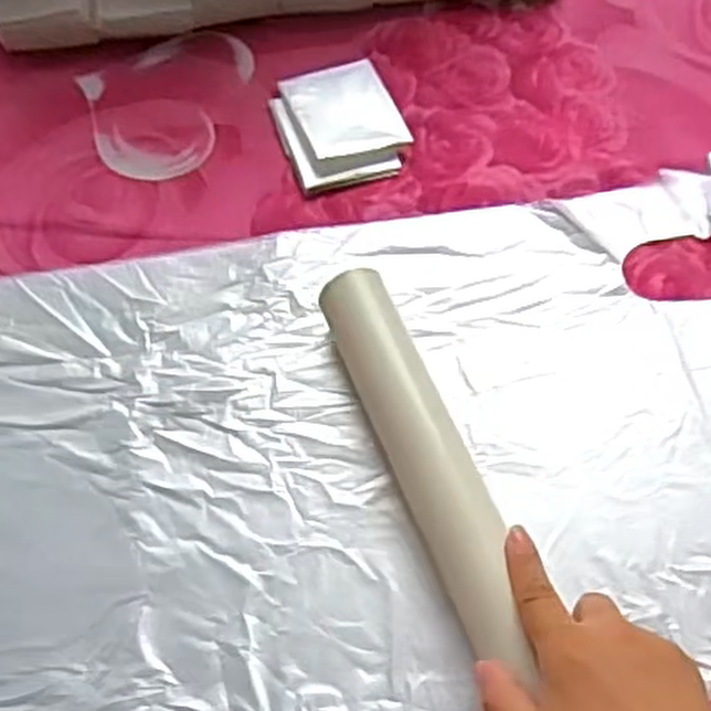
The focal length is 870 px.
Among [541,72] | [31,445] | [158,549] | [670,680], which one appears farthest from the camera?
[541,72]

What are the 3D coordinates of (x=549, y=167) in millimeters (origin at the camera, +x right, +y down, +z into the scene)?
(122, -112, 564)

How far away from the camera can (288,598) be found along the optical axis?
437 millimetres

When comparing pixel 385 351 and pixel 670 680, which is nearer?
pixel 670 680

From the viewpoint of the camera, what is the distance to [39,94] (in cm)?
63.6

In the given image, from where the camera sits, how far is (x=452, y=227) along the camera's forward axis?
54.9 centimetres

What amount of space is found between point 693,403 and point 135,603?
31.7cm

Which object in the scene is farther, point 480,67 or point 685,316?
point 480,67

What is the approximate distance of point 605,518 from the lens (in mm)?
444

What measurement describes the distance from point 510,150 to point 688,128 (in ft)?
0.367

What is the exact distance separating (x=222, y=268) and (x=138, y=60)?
187 mm

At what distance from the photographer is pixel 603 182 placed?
1.811ft

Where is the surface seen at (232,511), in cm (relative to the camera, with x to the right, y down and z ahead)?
(-6.5, 8.6, 46.4)

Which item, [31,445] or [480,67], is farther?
[480,67]

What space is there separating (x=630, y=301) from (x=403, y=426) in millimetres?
159

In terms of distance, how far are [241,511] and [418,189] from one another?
23.2 centimetres

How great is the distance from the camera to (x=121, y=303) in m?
0.540

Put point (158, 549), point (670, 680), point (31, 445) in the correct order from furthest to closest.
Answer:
1. point (31, 445)
2. point (158, 549)
3. point (670, 680)

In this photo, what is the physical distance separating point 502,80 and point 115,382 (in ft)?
1.051

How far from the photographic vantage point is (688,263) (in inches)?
20.42

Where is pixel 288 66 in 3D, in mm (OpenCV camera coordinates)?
(-42, -184, 626)

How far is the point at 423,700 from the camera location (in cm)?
40.2

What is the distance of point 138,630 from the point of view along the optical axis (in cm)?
43.6
